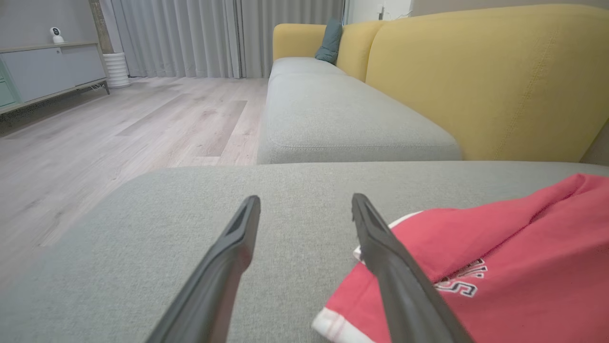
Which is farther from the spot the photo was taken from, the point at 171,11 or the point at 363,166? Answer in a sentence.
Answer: Comparing the point at 171,11 with the point at 363,166, the object at greater depth is the point at 171,11.
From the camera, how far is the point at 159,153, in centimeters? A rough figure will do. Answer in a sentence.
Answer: Looking through the camera, the point at 159,153 is about 126 cm away.
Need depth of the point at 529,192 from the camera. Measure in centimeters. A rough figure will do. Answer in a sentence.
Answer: Along the camera's viewing axis, the point at 529,192 is 34 cm out.
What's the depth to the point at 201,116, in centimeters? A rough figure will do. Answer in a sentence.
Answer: As far as I can tell, the point at 201,116 is 181 cm from the camera.
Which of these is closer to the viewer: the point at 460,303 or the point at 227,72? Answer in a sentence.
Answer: Comparing the point at 460,303 and the point at 227,72, the smaller distance from the camera belongs to the point at 460,303.
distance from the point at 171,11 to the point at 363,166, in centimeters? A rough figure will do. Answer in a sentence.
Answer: In the real scene, the point at 171,11 and the point at 363,166 are separated by 381 cm, point to point.
